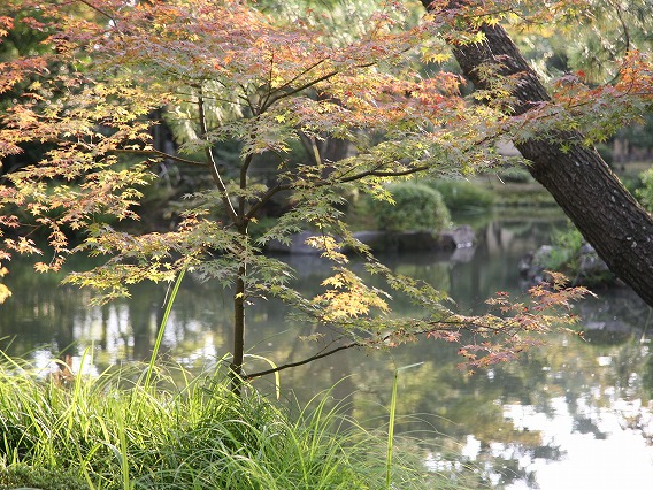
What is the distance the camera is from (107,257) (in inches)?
431

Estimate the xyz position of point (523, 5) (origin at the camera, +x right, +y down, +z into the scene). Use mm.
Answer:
(888, -1080, 3757)

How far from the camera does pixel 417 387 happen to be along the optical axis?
5545 millimetres

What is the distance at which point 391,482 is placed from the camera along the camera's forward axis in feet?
8.99

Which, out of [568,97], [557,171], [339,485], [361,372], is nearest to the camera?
[339,485]

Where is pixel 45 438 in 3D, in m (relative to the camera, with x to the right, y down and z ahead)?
(-0.97, 0.67, 2.89)

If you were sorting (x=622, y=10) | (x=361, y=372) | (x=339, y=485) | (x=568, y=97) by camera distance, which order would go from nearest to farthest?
(x=339, y=485), (x=568, y=97), (x=622, y=10), (x=361, y=372)

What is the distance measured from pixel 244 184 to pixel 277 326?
4.19 m

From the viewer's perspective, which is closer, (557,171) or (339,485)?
(339,485)

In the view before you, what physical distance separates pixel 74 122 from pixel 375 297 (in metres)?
1.37

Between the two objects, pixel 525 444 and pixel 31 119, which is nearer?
pixel 31 119

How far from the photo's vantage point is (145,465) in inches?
106

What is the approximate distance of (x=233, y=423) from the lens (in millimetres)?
3040

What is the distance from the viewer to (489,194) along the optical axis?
1961 centimetres

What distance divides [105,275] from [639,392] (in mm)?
3805

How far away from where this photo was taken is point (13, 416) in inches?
122

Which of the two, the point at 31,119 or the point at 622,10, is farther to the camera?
the point at 622,10

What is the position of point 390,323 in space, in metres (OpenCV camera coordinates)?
(0.24, 0.30, 3.17)

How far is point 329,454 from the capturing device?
102 inches

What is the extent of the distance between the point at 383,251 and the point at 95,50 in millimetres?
9593

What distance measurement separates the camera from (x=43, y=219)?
10.4ft

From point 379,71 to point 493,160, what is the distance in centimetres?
59

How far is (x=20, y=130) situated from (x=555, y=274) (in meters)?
2.29
